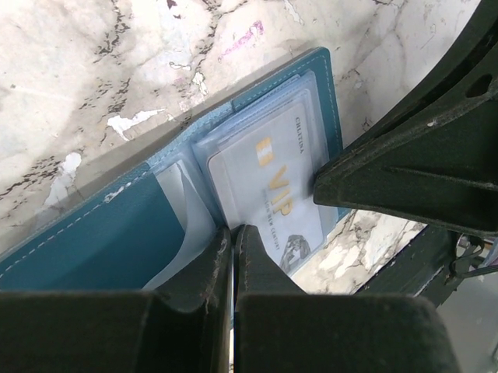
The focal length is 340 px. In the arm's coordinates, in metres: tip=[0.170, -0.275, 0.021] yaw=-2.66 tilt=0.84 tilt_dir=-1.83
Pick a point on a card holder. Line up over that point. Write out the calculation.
Card holder: at (119, 244)
Spot straight below the gripper: (224, 225)
Error right in the picture ≈ -0.050 m
Error up in the picture ≈ 0.008 m (measured in the arm's xy plane; from this camera angle, the point appears below the landing spot)
Picture right, in the arm's axes = (cos(yaw), sin(yaw)) = (cos(-2.66), sin(-2.66)) = (-0.886, -0.463)
Picture up, in the arm's axes = (-sin(yaw), cos(yaw)) = (0.463, -0.886)
Move = error right · picture right + error up · picture up = -0.050 · (-0.886, -0.463) + 0.008 · (0.463, -0.886) = (0.048, 0.016) m
Goal = tip + move = (0.170, -0.275) + (0.048, 0.016) = (0.218, -0.259) m
Distance to move = √(0.048² + 0.016²) = 0.051 m
Lined up before the move (within 0.02 m)? 0.051 ≥ 0.02, so no
